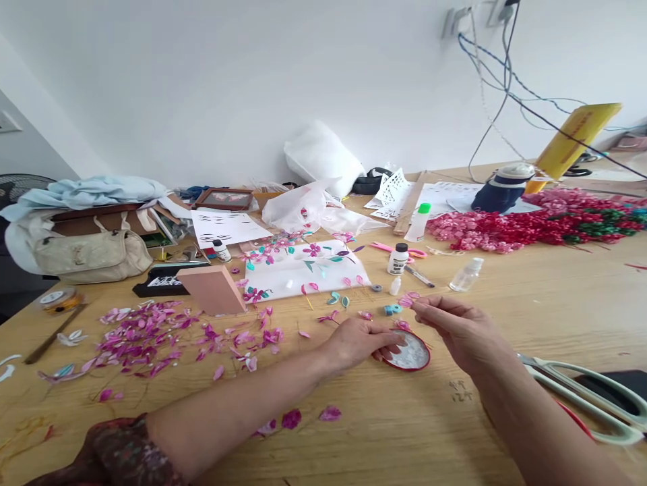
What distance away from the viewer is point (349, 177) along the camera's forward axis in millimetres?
980

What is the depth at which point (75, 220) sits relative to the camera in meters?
0.468

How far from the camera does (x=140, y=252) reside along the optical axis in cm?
51.1

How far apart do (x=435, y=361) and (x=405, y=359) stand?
4.0cm

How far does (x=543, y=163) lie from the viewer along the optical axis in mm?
922

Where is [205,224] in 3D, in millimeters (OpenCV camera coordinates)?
(-391, -82, 640)

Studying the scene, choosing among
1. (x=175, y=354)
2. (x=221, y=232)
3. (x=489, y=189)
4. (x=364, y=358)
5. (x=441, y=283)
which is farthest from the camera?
(x=489, y=189)

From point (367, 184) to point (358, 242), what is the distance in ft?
1.643

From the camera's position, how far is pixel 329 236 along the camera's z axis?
2.190ft

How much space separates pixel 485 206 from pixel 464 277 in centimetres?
40.0

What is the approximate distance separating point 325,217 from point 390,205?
10.77 inches

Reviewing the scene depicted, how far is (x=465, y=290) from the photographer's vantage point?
465 mm

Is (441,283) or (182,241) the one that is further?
(182,241)

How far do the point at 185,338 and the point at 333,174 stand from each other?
914 millimetres

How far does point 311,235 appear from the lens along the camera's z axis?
0.659 metres

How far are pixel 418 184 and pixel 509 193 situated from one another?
420 millimetres

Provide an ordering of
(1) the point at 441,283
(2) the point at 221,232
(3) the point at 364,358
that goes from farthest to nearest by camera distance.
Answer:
1. (2) the point at 221,232
2. (1) the point at 441,283
3. (3) the point at 364,358

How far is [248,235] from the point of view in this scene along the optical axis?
0.617 m

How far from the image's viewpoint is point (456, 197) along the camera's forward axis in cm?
87.5

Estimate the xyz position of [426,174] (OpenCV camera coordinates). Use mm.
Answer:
(514, -472, 1198)

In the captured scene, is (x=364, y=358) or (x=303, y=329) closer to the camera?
(x=364, y=358)

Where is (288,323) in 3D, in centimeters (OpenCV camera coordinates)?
(-6.7, 19.5, 38.2)

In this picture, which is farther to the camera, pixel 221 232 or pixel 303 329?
pixel 221 232
